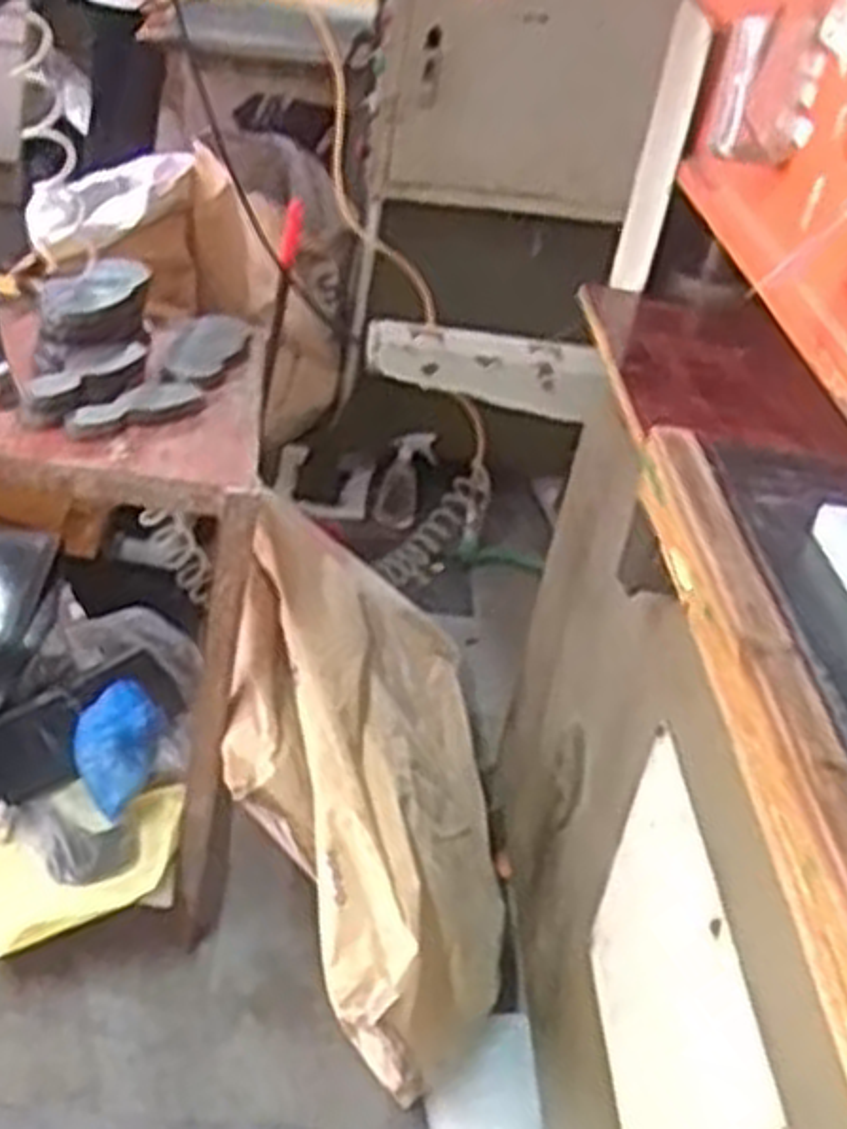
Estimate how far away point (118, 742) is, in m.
1.80
